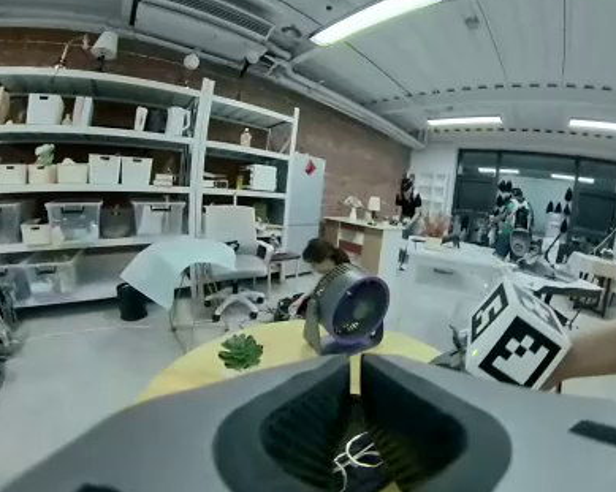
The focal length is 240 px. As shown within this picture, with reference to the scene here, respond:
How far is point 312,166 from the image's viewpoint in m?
2.788

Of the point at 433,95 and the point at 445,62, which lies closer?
the point at 445,62

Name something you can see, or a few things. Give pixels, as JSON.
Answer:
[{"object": "glasses", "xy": [355, 450]}]

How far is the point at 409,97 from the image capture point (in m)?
3.230

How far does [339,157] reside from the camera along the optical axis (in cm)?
379.4

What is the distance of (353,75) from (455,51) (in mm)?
1490

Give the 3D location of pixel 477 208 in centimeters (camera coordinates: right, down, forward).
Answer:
(342.0, -78.0, 406.0)

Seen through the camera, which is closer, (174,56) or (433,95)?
(174,56)

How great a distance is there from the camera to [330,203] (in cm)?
386.9

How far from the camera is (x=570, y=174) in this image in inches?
104.83

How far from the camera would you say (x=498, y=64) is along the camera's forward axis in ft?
5.750

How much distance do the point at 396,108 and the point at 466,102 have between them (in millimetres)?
1171

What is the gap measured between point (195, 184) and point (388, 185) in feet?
12.856

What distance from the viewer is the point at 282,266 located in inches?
108.53

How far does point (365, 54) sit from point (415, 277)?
275.5 cm

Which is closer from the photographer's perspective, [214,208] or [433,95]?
[214,208]

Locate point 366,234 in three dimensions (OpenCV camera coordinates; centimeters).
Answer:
(78.7, -15.0, 315.1)

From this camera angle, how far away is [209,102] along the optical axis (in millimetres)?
1911
